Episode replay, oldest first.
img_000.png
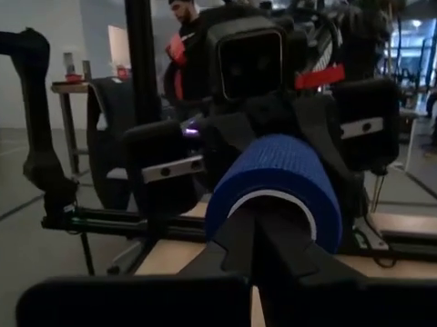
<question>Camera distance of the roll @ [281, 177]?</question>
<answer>Maybe 0.3ft.</answer>
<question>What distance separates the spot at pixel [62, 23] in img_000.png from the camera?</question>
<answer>I'd estimate 15.3ft.</answer>
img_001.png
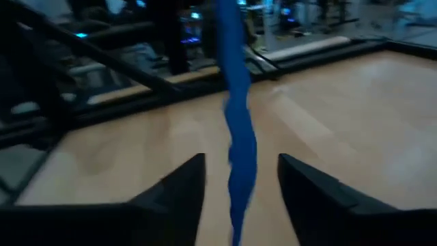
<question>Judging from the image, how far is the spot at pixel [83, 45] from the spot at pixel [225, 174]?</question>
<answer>1.1ft or so.</answer>
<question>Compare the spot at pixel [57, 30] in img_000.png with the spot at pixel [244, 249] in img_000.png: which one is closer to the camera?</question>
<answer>Closer: the spot at pixel [244, 249] in img_000.png</answer>
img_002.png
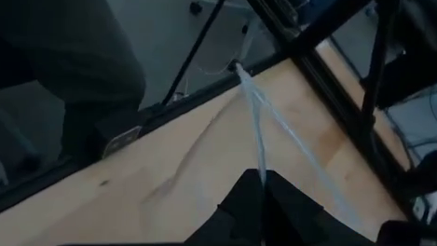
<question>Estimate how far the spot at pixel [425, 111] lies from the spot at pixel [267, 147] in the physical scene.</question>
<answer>Looks like 10.9ft.</answer>
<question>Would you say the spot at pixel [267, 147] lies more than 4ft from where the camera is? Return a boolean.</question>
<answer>False</answer>
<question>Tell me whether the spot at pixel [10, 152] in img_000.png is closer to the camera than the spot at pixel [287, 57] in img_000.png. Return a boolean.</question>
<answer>False</answer>
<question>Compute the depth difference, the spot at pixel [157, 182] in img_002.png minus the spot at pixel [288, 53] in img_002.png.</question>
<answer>Close to -0.9ft.</answer>
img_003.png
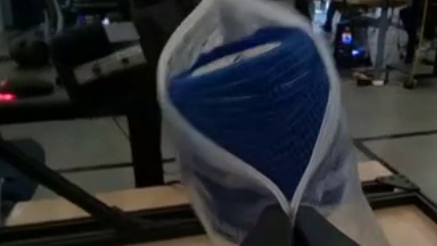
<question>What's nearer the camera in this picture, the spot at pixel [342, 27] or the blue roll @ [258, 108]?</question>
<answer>The blue roll @ [258, 108] is closest.</answer>
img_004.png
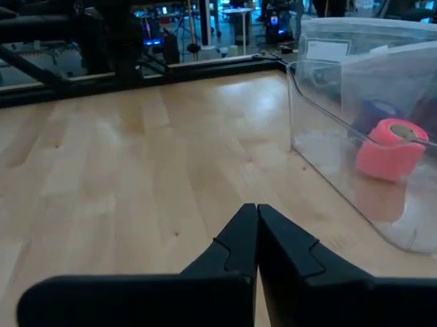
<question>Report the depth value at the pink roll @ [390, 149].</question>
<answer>Roughly 1.0ft.</answer>
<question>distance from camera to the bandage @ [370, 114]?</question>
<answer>Depth: 1.0ft.</answer>
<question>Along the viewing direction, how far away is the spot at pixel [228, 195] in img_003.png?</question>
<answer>0.4ft or so.</answer>
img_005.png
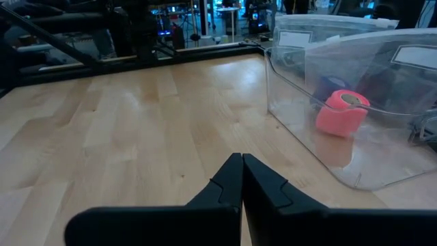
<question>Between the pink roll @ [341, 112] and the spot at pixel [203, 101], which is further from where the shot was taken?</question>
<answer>the spot at pixel [203, 101]</answer>
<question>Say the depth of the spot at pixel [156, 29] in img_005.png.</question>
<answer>Roughly 2.1ft from the viewpoint.</answer>
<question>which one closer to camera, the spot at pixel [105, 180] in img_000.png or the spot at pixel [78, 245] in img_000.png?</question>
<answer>The closer one is the spot at pixel [105, 180] in img_000.png.</answer>
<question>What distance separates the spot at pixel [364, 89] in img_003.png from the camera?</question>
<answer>It's 14.6ft away.</answer>
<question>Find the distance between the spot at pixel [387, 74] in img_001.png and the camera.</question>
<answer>1.4ft or so.</answer>
